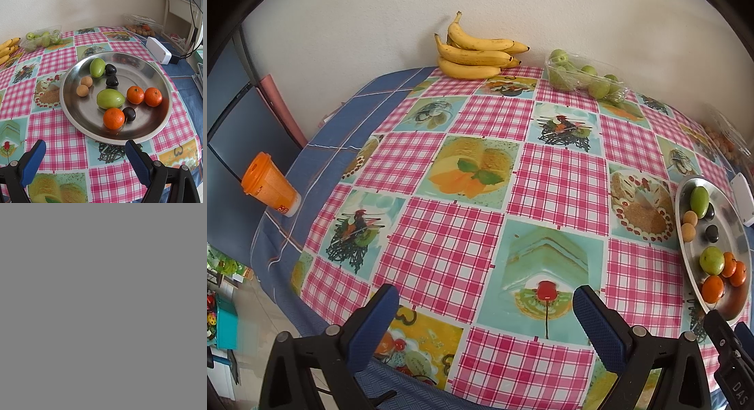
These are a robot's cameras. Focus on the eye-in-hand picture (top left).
For this image, determine the depth of the white box at column 158, row 50.
Roughly 0.294 m.

Depth check: which is nearer the camera, the round steel tray at column 153, row 131 or the point at column 89, row 35?
The round steel tray at column 153, row 131.

For this image, determine the depth of the point at column 144, row 102.
Roughly 0.221 m.

Of the two, the point at column 35, row 154 and the point at column 125, row 25, which is closest to the camera?
The point at column 35, row 154.

How far off is the point at column 91, row 82 from whoever took this picture?
Roughly 0.232 m.

